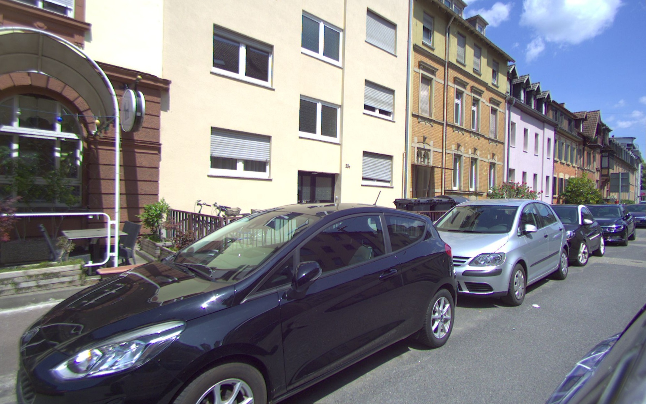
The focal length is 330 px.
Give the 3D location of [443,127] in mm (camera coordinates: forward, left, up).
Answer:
(16948, -6330, 3428)

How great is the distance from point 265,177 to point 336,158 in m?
3.18

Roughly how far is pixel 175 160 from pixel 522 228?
7.80 meters

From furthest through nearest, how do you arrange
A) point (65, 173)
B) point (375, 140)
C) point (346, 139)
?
1. point (375, 140)
2. point (346, 139)
3. point (65, 173)

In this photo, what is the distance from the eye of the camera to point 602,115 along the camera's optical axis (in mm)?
37486

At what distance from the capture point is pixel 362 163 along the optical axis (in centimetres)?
1311

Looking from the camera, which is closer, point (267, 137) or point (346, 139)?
point (267, 137)

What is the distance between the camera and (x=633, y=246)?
11.3 m

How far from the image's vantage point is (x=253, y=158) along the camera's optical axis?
10.1 meters

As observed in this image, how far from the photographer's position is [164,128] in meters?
8.37

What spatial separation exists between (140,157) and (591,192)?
108ft

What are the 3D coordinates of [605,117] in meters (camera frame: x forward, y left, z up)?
(41.34, -35.52, 9.57)

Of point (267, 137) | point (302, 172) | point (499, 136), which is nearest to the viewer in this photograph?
point (267, 137)

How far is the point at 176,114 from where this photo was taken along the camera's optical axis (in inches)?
338

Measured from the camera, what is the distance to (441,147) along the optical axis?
55.3 feet

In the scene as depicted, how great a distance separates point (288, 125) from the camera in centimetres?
1080

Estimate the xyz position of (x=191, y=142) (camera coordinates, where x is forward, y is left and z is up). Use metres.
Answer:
(8.82, 3.35, 1.40)

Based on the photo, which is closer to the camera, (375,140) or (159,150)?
(159,150)

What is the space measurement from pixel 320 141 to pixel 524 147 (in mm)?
19558

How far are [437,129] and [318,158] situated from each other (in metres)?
7.81

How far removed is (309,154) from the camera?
37.6 ft

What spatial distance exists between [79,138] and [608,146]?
189 ft

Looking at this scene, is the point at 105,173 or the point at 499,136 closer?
the point at 105,173
